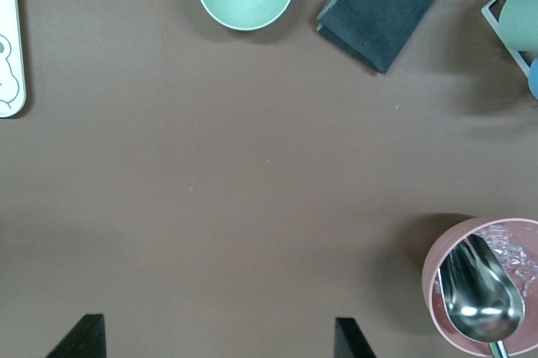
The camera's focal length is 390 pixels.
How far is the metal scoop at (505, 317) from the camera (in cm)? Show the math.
True size ≈ 7.8 cm
Edges: (473, 339), (524, 305)
Apparent size = √((524 - 473)² + (339 - 305)²) = 61 px
Distance = focal length × true size / apparent size = 390 × 7.8 / 61 = 49.9 cm
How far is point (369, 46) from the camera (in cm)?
50.7
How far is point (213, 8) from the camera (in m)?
0.49
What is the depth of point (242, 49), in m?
0.52
